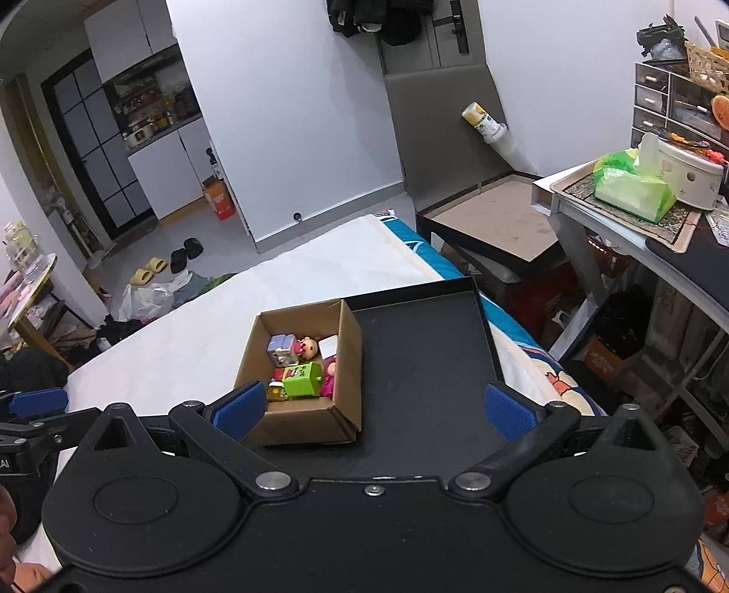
- distance from camera to the purple block near (281, 348): 54 centimeters.
- line length the black tray near (424, 347) to the green cube near (301, 380): 20 centimeters.
- the cluttered desk near (638, 215) camera distance: 31 centimeters.
- the brown cardboard box near (301, 427) camera depth: 40 centimeters.
- the spot at (618, 219)-to-black tray near (424, 347) depth gap: 22 centimeters.
- viewer distance to the spot at (342, 50): 133 centimeters.
